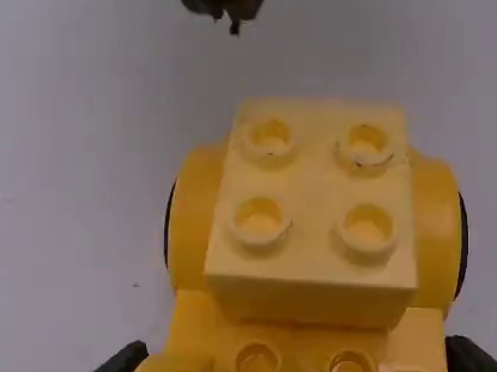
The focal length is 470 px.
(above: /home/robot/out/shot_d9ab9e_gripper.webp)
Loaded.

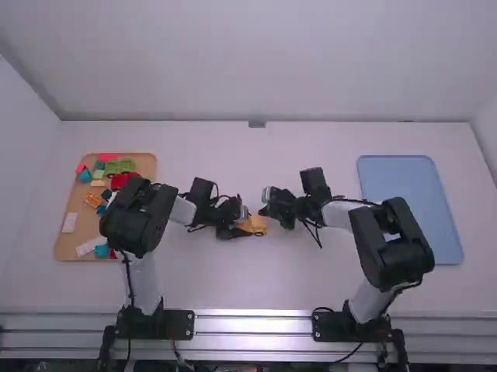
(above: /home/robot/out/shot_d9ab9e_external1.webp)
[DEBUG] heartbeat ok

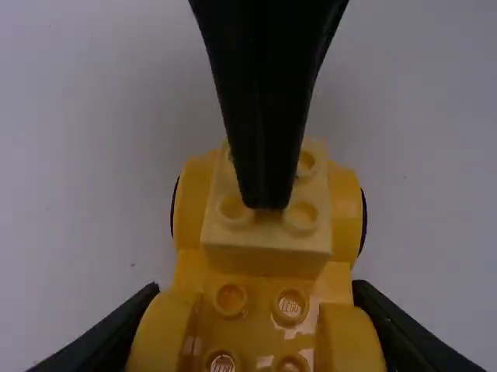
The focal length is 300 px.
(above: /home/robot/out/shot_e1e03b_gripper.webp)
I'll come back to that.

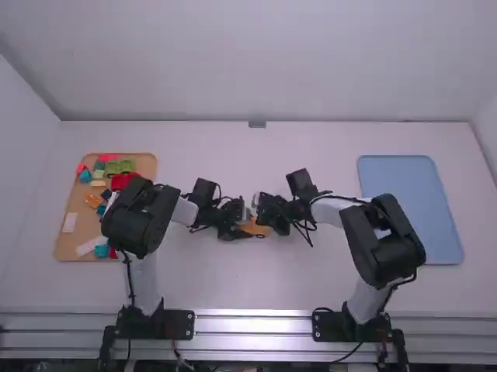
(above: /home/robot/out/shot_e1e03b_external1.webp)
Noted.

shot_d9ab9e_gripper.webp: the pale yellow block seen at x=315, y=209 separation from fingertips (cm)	3.7
